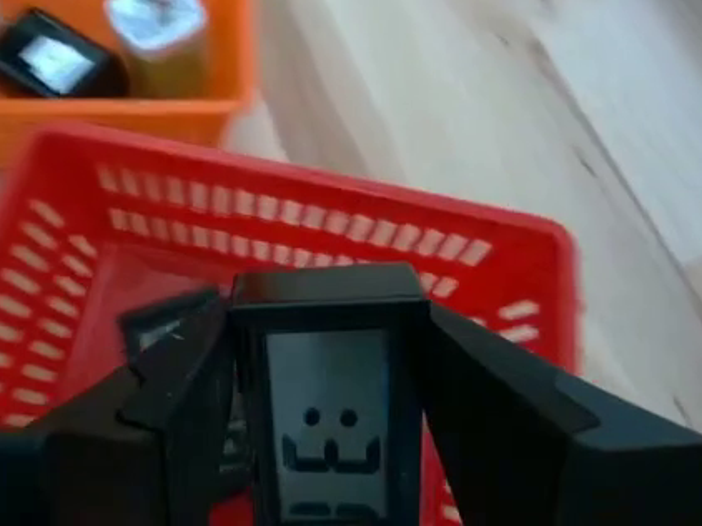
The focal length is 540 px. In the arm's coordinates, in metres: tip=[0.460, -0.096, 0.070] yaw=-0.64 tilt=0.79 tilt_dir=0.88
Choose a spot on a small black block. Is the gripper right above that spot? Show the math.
Small black block: pixel (326, 385)
Where the gripper would land: (325, 321)
Gap right in the image ≈ -0.001 m
Gap up in the image ≈ -0.013 m
Image right, in the arm's axes = (cos(yaw), sin(yaw)) = (cos(-0.64), sin(-0.64)) = (0.802, -0.597)
Image up, in the arm's axes = (-sin(yaw), cos(yaw)) = (0.597, 0.802)
Move = gap right · image right + gap up · image up = -0.001 · (0.802, -0.597) + (-0.013) · (0.597, 0.802) = (-0.009, -0.010) m
New position = tip + move = (0.460, -0.096) + (-0.009, -0.010) = (0.451, -0.106) m
Length of the move = √((-0.009)² + (-0.010)²) = 0.013 m
Lined up (within 0.02 m)? 0.013 < 0.02, so yes
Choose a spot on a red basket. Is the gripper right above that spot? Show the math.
Red basket: pixel (242, 243)
Where the gripper would land: (325, 321)
Gap right in the image ≈ -0.017 m
Gap up in the image ≈ 0.043 m
Image right, in the arm's axes = (cos(yaw), sin(yaw)) = (cos(-0.64), sin(-0.64)) = (0.802, -0.597)
Image up, in the arm's axes = (-sin(yaw), cos(yaw)) = (0.597, 0.802)
Move = gap right · image right + gap up · image up = -0.017 · (0.802, -0.597) + 0.043 · (0.597, 0.802) = (0.012, 0.045) m
New position = tip + move = (0.460, -0.096) + (0.012, 0.045) = (0.472, -0.051) m
Length of the move = √(0.012² + 0.045²) = 0.047 m
Lined up (within 0.02 m)? 0.047 ≥ 0.02, so no
